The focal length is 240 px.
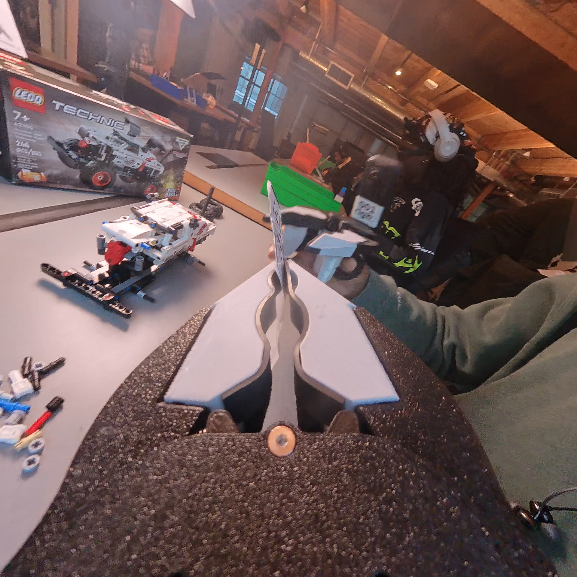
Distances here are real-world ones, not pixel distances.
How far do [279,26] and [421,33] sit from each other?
8.428 ft

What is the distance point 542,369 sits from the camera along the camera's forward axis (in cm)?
23.3

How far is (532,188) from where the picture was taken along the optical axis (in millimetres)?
4855

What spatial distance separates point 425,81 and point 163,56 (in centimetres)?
458.9

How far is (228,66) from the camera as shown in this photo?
389.1cm

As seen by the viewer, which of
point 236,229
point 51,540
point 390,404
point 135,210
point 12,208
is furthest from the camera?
point 236,229

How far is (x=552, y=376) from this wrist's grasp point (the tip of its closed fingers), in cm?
27.0

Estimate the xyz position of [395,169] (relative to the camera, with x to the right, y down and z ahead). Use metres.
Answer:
(0.121, -0.135, 0.275)

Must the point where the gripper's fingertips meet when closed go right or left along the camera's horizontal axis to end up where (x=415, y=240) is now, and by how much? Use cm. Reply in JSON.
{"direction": "right", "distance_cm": 50.7}

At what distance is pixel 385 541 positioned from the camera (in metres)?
0.040

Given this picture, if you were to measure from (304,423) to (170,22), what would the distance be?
14.743 ft

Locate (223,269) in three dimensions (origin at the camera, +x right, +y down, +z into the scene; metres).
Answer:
(-0.115, -0.033, 0.428)

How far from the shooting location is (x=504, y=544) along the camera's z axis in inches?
1.61

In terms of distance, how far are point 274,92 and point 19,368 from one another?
5.901m

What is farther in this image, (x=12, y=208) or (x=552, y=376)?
(x=12, y=208)

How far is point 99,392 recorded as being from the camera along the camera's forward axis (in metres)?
0.199

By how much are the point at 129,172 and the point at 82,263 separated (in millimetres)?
240

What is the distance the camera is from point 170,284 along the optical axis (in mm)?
336

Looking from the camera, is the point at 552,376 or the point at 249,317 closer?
the point at 249,317

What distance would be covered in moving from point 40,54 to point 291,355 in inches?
88.10

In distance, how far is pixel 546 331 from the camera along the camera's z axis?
270 mm

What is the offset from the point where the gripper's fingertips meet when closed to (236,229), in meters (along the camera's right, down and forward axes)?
(-0.128, -0.131, 0.439)

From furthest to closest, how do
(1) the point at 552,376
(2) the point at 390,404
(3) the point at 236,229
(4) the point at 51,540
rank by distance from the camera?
(3) the point at 236,229 > (1) the point at 552,376 > (2) the point at 390,404 > (4) the point at 51,540

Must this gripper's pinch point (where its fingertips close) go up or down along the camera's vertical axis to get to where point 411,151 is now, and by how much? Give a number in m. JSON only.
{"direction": "up", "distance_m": 0.507}

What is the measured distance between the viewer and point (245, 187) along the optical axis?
0.818 metres

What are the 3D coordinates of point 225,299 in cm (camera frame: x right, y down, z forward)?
(-2.7, 0.4, 10.2)

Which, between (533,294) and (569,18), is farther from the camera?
(569,18)
